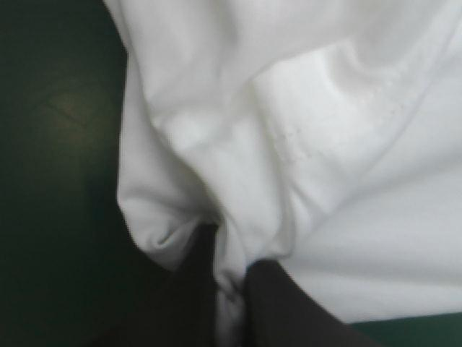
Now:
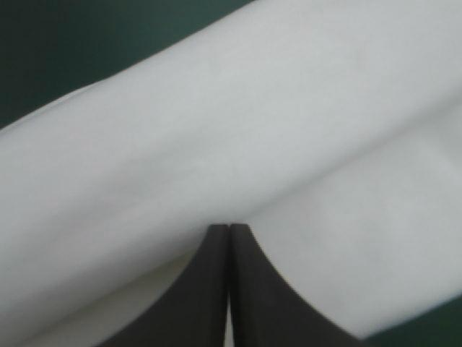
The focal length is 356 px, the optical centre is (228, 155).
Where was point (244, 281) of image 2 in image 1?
on the gripper
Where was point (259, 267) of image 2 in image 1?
on the gripper
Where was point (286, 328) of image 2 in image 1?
on the gripper
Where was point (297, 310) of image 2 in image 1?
on the gripper
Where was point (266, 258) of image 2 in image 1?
on the gripper
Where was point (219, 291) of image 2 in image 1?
on the gripper
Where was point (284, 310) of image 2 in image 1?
on the gripper
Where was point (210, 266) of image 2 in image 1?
on the gripper
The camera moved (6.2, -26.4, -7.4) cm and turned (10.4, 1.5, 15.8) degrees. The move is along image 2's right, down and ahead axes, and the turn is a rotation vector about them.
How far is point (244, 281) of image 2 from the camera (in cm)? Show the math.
Match in image 1: it moves with the camera, so can't triangulate
Estimated depth ≈ 8.2 cm
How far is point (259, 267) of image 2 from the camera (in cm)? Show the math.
Match in image 1: it moves with the camera, so can't triangulate
Estimated depth ≈ 8.8 cm
